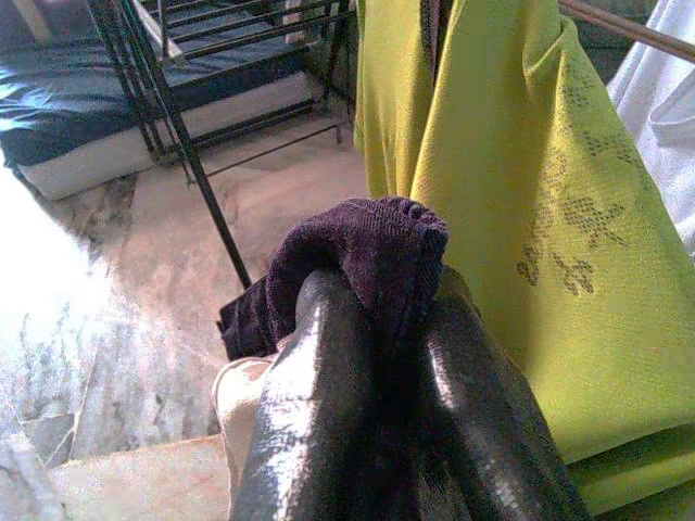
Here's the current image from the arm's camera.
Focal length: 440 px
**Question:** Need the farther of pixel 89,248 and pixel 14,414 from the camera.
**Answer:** Pixel 89,248

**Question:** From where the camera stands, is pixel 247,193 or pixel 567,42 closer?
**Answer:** Pixel 567,42

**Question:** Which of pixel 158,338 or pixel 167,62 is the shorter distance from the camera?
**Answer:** Pixel 167,62

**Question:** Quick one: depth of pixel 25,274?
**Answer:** 103.4 centimeters

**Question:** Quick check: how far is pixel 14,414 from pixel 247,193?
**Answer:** 69.3 centimeters

